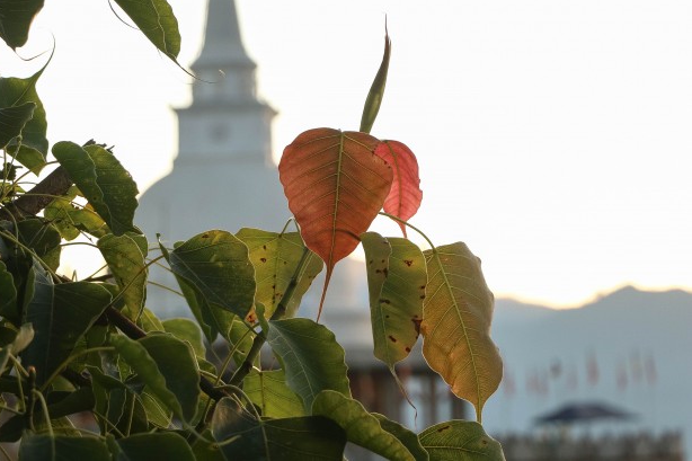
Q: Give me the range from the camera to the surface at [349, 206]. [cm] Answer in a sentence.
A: From the lens, the surface at [349, 206] is about 144.5 cm away.
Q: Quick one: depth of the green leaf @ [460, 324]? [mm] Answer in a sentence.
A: Relative to the camera, the green leaf @ [460, 324] sits at a depth of 1507 mm.
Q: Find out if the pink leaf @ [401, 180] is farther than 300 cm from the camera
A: nope
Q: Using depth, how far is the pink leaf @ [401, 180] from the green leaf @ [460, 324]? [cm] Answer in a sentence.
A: Measured in 3D, the distance from the pink leaf @ [401, 180] to the green leaf @ [460, 324] is 12.5 cm.
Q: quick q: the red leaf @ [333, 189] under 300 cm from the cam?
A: yep
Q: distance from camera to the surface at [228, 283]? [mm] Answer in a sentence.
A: Measured from the camera, the surface at [228, 283] is 1412 mm away.
